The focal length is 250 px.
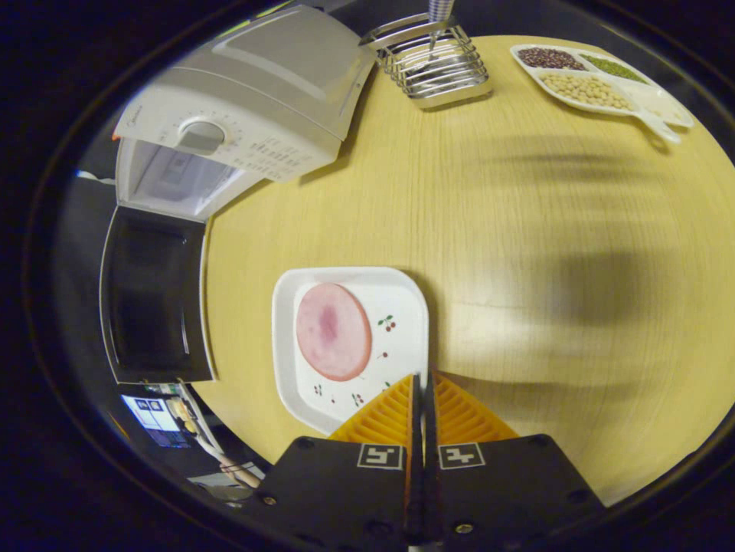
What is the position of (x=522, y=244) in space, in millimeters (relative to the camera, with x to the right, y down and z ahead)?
(90, -22, 123)

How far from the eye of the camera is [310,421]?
0.19 m

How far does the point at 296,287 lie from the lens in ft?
0.72

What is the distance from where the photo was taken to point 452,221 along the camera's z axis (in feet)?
0.50

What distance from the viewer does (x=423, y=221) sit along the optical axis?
6.46 inches

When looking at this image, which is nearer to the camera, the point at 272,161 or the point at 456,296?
the point at 456,296

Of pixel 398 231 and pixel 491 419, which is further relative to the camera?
pixel 398 231

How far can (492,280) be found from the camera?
0.433 ft

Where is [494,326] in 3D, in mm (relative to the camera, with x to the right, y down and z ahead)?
(74, 34, 128)

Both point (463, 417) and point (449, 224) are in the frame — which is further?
point (449, 224)

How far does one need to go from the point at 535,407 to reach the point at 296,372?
0.21 metres

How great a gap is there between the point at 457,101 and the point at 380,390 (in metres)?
0.28

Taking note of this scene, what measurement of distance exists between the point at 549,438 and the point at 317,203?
261 millimetres

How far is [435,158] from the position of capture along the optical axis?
16.3 cm

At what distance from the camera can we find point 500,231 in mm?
132

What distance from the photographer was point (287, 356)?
0.725 feet

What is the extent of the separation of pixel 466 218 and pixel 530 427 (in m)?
0.16

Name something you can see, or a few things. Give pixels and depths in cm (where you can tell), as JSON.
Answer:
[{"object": "wire rack", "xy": [439, 65]}, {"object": "white square plate", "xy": [403, 303], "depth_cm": 16.0}, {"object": "microwave", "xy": [251, 92]}]
